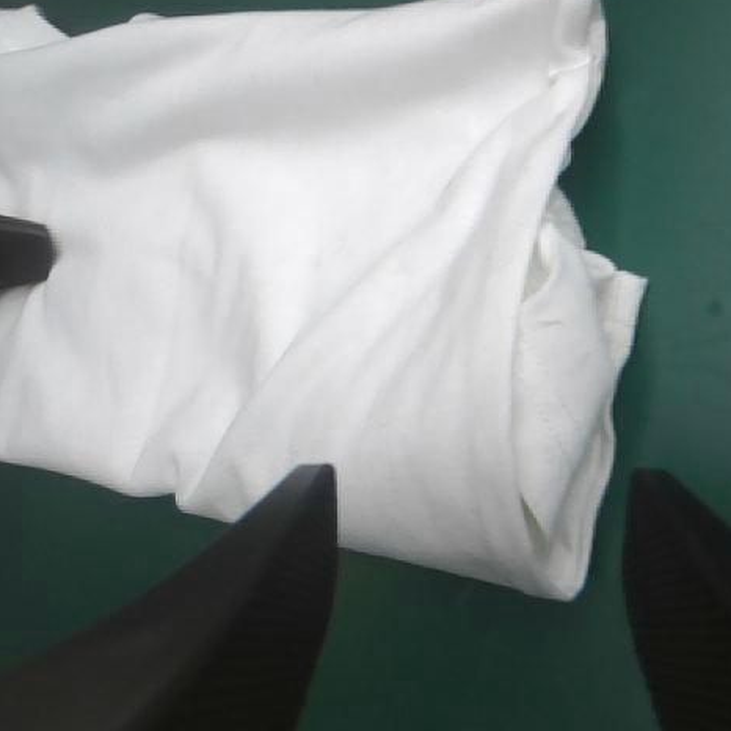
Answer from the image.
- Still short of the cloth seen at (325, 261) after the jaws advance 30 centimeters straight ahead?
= no
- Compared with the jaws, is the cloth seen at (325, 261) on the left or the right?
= left
